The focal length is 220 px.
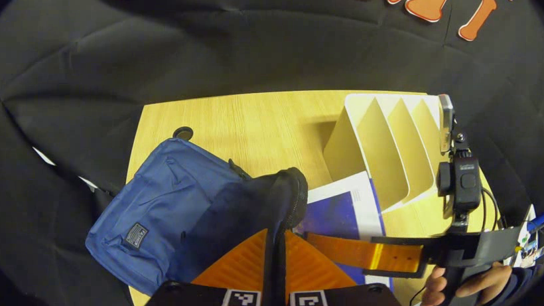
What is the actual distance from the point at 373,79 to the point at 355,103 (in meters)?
0.294

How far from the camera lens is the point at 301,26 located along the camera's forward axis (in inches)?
14.04

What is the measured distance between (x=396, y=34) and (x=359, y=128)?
304 millimetres

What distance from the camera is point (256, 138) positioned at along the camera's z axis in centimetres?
52.4

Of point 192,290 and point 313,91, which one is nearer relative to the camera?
point 192,290

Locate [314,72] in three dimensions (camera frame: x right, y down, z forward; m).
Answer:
(0.116, -0.247, 0.524)

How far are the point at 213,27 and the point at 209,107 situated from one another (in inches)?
10.80

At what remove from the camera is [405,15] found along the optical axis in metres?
0.317

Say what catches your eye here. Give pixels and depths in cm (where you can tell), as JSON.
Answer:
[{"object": "bookshelf", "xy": [385, 149], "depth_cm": 39.5}, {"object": "blue schoolbag", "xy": [159, 210], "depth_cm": 28.8}, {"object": "blue-covered book", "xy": [343, 213]}, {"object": "wooden table", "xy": [257, 123], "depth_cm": 54.9}]

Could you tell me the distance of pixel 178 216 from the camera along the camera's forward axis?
294 millimetres

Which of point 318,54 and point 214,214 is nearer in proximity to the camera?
point 214,214

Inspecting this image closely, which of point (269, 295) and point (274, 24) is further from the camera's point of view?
point (274, 24)

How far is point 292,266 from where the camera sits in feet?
0.313

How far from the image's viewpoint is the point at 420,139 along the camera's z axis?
0.378 m

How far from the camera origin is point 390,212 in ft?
1.442

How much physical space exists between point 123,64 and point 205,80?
8.55 inches

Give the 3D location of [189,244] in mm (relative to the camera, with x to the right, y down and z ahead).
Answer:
(-124, 158, 275)

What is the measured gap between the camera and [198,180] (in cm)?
32.6
